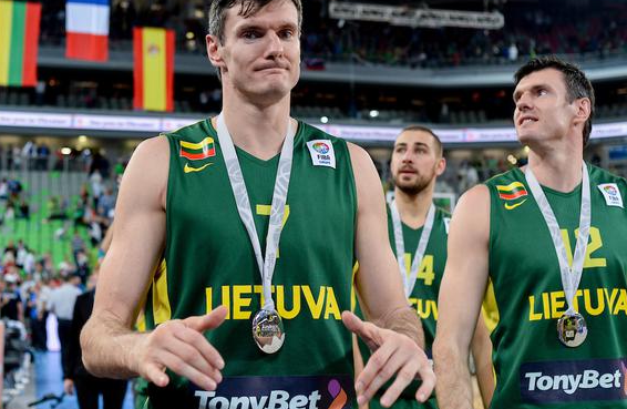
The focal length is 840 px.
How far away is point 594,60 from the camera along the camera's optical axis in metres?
34.6

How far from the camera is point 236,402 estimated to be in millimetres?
2391

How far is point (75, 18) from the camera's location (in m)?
18.9

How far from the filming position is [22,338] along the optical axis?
14.4 metres

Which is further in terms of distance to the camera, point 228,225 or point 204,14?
point 204,14

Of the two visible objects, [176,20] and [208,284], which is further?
[176,20]

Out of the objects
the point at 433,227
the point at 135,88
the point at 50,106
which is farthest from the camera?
the point at 50,106

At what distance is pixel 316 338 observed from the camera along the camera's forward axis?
2.48 metres

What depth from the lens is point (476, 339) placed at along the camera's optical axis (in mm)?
4285

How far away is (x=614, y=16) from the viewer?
38116 mm

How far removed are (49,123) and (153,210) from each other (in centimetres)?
3105

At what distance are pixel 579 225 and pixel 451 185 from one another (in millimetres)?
31161

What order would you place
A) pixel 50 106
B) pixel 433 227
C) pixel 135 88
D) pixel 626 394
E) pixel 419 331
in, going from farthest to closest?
pixel 50 106 > pixel 135 88 > pixel 433 227 > pixel 626 394 > pixel 419 331

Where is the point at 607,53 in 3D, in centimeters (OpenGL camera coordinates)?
(1220, 625, -3468)

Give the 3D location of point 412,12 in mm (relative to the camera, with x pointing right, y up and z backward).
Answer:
(2996, 5792, -25251)

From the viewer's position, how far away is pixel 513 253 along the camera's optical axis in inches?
138

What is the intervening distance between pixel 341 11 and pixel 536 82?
21.7 meters

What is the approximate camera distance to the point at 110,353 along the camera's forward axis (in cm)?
216

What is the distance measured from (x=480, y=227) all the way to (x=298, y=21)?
1.36m

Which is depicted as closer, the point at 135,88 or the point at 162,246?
the point at 162,246

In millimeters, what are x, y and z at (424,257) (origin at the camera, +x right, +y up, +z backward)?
(735, -351, -5542)

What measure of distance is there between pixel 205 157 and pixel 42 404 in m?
9.99

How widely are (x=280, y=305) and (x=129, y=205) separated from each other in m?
0.54
